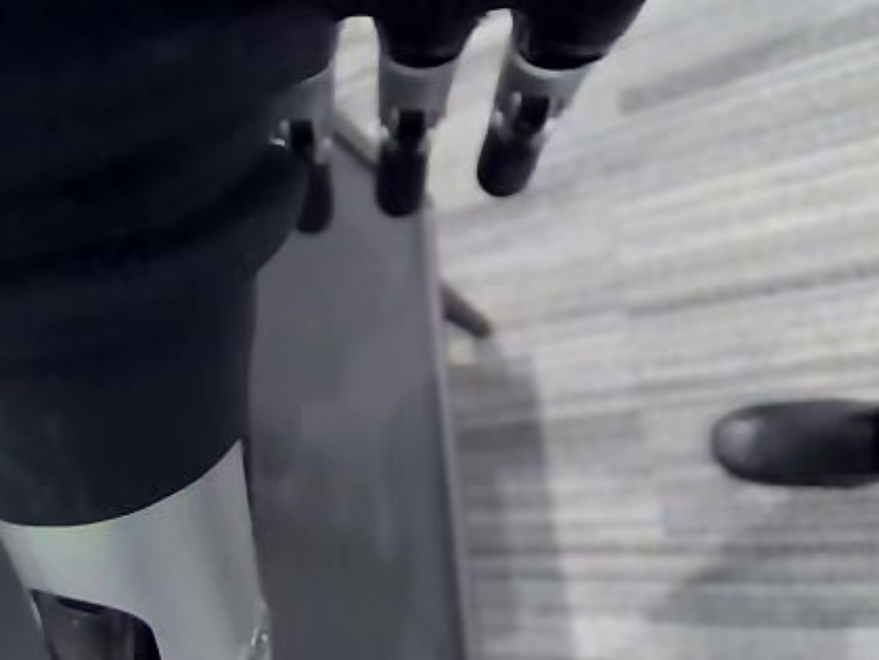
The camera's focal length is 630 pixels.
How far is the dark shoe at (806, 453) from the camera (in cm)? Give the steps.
Physical size ≈ 6.4 cm
Edges: (806, 403), (806, 485)
Size in pixels = 485 − 403 = 82 px
Distance = focal length × physical size ÷ size in pixels = 630 × 6.4 ÷ 82 = 49.2 cm
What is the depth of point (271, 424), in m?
0.276
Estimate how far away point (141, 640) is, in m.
0.064
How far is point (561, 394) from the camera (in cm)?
62.4
